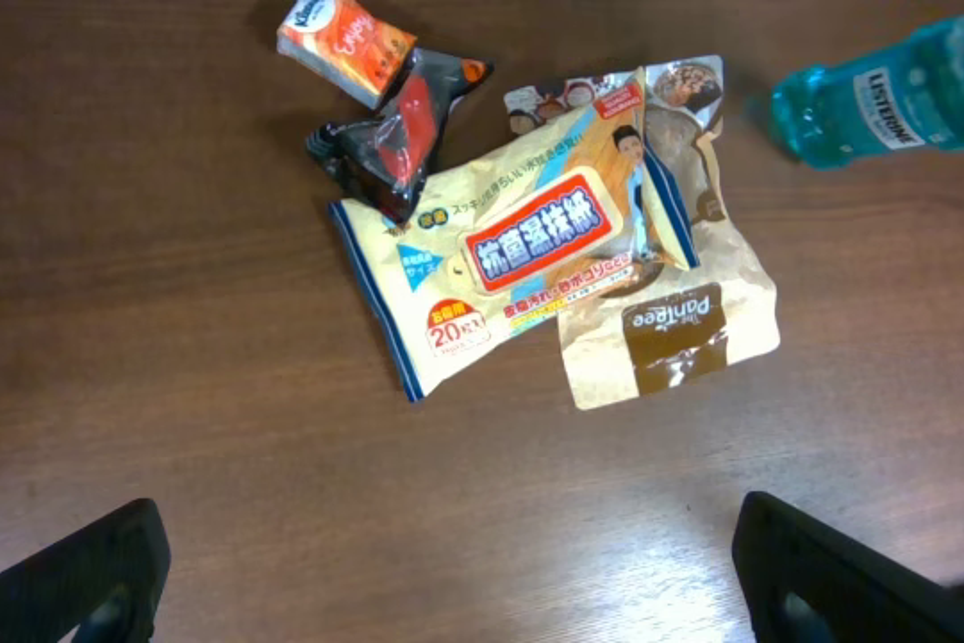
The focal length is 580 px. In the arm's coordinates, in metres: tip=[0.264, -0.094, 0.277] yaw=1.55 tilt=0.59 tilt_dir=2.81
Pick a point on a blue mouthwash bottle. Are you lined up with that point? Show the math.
Blue mouthwash bottle: at (930, 91)
Where the gripper would land: (361, 417)
Offset right in the picture ≈ 0.314 m
Offset up in the picture ≈ 0.194 m
Picture right, in the arm's axes = (cos(yaw), sin(yaw)) = (cos(1.55), sin(1.55)) = (0.021, 1.000)
Picture up, in the arm's axes = (-sin(yaw), cos(yaw)) = (-1.000, 0.021)
Move = offset right * picture right + offset up * picture up = 0.314 * (0.021, 1.000) + 0.194 * (-1.000, 0.021) = (-0.187, 0.318) m
Target = tip + move = (0.264, -0.094) + (-0.187, 0.318) = (0.077, 0.224) m
Distance to move = sqrt((-0.187)^2 + 0.318^2) = 0.369 m
Lined up (within 0.02 m)? 0.369 >= 0.02, so no
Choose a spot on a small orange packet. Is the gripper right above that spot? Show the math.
Small orange packet: at (352, 47)
Where the gripper would land: (361, 417)
Offset right in the picture ≈ -0.015 m
Offset up in the picture ≈ 0.229 m
Picture right, in the arm's axes = (cos(yaw), sin(yaw)) = (cos(1.55), sin(1.55)) = (0.021, 1.000)
Picture up, in the arm's axes = (-sin(yaw), cos(yaw)) = (-1.000, 0.021)
Move = offset right * picture right + offset up * picture up = -0.015 * (0.021, 1.000) + 0.229 * (-1.000, 0.021) = (-0.229, -0.010) m
Target = tip + move = (0.264, -0.094) + (-0.229, -0.010) = (0.035, -0.104) m
Distance to move = sqrt((-0.229)^2 + (-0.010)^2) = 0.229 m
Lined up (within 0.02 m)? 0.229 >= 0.02, so no
